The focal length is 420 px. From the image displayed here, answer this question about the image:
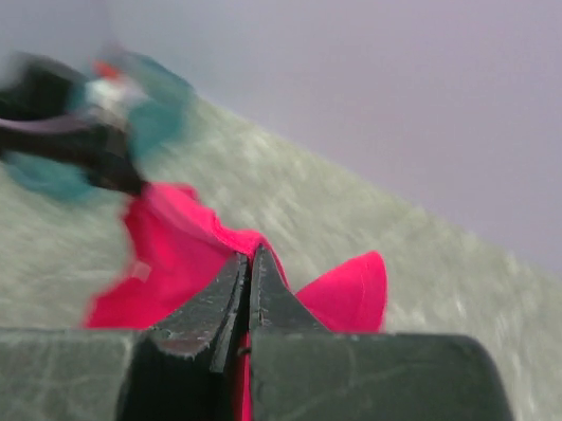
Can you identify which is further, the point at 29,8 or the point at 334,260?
the point at 29,8

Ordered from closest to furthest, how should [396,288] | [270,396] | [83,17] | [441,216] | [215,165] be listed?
[270,396], [396,288], [441,216], [215,165], [83,17]

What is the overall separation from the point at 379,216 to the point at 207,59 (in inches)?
18.04

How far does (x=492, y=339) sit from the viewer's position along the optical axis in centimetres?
60.9

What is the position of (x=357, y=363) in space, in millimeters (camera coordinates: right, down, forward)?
(6, 12, 32)

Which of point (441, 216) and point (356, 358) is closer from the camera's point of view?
point (356, 358)

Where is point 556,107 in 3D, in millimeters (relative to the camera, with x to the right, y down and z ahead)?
(335, -126, 511)

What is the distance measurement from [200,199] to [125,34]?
1.590 ft

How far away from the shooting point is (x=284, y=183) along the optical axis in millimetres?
776

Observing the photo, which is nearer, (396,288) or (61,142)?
(61,142)

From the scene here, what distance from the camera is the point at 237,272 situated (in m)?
0.115

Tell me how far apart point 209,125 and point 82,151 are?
0.367m

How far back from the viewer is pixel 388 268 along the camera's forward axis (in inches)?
26.52

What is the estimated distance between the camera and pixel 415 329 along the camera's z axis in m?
0.615

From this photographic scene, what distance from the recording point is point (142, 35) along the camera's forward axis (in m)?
0.906

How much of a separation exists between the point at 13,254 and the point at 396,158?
2.180ft

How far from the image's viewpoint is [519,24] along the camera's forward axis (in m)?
0.474

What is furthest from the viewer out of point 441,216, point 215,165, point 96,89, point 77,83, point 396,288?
point 215,165

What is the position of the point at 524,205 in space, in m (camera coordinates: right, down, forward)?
(0.364, -0.007, 0.630)

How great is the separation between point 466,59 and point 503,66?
0.044m

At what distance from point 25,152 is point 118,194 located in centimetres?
27.1

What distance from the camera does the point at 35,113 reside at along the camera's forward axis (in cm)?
46.8

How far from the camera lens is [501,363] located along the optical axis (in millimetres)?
588
